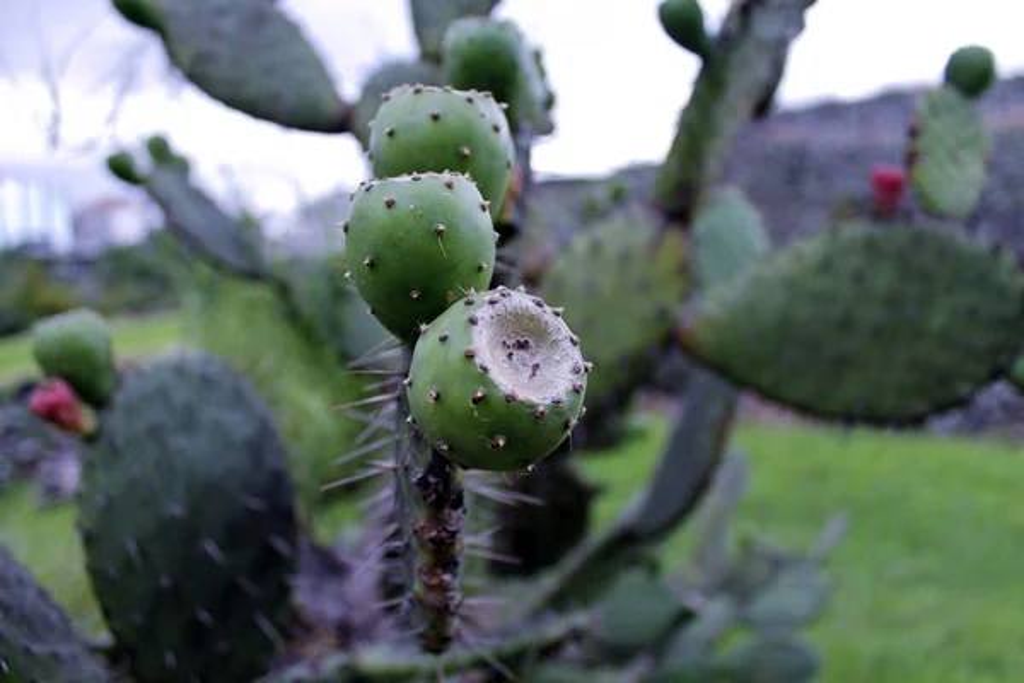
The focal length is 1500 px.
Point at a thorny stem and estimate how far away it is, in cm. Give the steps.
Location: (429, 531)
Opposite edges: (408, 347), (442, 651)
Size in pixels = sqrt((442 - 408)**2 + (651 - 347)**2) = 306 px
Real size ~ 11.1 cm
Depth = focal length * real size / size in pixels = 1500 * 11.1 / 306 = 54.4 cm
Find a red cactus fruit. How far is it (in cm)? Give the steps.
Location: (62, 407)
Opposite edges: (34, 390), (94, 429)
Size in pixels = sqrt((94 - 34)**2 + (429 - 390)**2) = 72 px
Real size ~ 3.7 cm
Depth = focal length * real size / size in pixels = 1500 * 3.7 / 72 = 77.1 cm
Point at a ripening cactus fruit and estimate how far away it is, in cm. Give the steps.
Location: (497, 381)
Opposite edges: (448, 456), (548, 306)
Size in pixels = sqrt((548 - 448)**2 + (456 - 306)**2) = 180 px
Real size ~ 5.3 cm
Depth = focal length * real size / size in pixels = 1500 * 5.3 / 180 = 44.2 cm
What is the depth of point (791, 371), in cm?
96.5
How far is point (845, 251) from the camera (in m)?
0.977
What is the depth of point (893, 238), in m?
0.965
